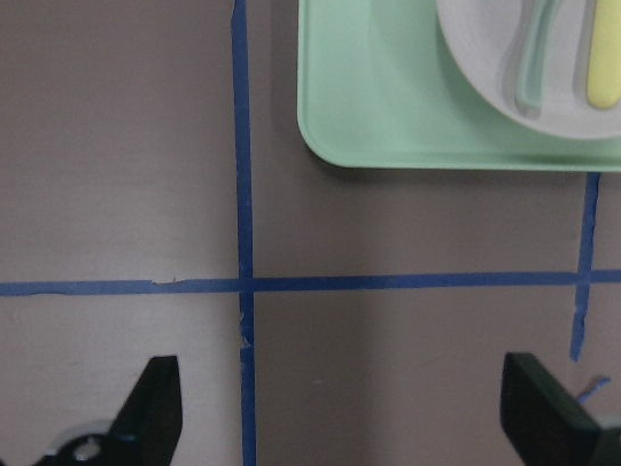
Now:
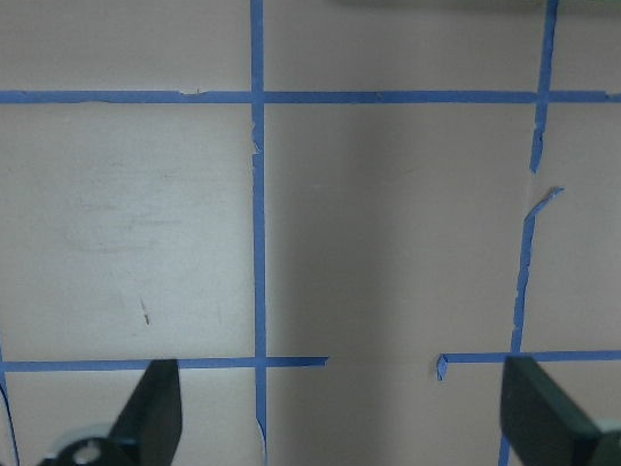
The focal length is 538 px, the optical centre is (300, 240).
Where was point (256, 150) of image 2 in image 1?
[245, 344]
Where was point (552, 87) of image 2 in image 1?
[595, 266]
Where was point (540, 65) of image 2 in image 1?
[580, 242]
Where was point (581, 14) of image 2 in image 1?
out of view
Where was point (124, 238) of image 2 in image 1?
hidden
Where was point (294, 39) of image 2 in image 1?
[289, 219]
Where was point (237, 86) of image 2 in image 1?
[221, 273]
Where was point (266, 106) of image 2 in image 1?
[257, 294]
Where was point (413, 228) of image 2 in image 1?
[434, 428]
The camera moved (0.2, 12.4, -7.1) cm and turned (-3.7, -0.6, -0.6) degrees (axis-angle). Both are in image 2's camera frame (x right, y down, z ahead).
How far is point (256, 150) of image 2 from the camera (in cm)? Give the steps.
In image 1: (245, 344)
Lens distortion: small
Corrected for the turn = (245, 344) rotated by (3.7, 0.6, 0.6) degrees = (250, 308)
Disparity in y = 308 - 150 = 158 px
Pixels from centre = 308 - 240 = 68 px
Depth = (focal length · move down - pixels from centre · move ahead) / disparity = (538 · 12.4 - 68 · (-7.1)) / 158 = (6671.2 - (-482.8)) / 158 = 7154 / 158 = 45.3 cm
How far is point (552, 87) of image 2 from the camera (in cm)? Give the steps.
In image 1: (595, 266)
Lens distortion: small
Corrected for the turn = (595, 266) rotated by (3.7, 0.6, 0.6) degrees = (602, 234)
Disparity in y = 234 - 87 = 147 px
Pixels from centre = 234 - 240 = -6 px
Depth = (focal length · move down - pixels from centre · move ahead) / disparity = (538 · 12.4 - (-6) · (-7.1)) / 147 = (6671.2 - 42.6) / 147 = 6628.6 / 147 = 45.1 cm
